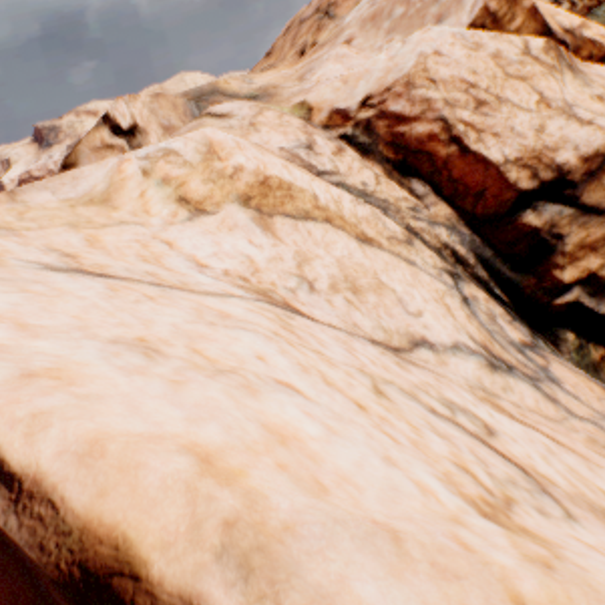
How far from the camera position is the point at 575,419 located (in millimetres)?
9824

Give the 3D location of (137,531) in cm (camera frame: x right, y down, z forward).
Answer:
(-65, 87, 250)

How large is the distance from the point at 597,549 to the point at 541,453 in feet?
8.10

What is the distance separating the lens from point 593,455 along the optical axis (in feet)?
27.4

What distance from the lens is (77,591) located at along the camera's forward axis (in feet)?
7.93

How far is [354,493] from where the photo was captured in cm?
336

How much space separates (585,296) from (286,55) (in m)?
15.7

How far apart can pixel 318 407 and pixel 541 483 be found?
2.54m

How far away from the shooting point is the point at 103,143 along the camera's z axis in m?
18.0

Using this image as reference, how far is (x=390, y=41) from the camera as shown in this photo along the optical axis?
1963 cm

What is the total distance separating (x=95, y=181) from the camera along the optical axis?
861cm

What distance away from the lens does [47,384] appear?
10.0 ft

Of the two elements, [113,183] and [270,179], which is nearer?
[113,183]

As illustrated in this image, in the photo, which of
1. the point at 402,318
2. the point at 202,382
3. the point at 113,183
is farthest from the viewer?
the point at 402,318

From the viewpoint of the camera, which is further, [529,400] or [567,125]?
[567,125]

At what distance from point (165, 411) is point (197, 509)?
714mm

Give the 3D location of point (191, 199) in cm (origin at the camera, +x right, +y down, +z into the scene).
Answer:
(-166, -154, 927)

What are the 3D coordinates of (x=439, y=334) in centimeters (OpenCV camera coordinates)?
(193, 42, 981)

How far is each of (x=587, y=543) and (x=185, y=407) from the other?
3.05 m

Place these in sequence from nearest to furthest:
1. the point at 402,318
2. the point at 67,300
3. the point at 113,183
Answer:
the point at 67,300
the point at 113,183
the point at 402,318

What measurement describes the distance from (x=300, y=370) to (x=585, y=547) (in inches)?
84.4

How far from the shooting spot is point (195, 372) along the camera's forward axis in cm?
385

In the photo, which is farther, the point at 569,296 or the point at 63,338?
the point at 569,296
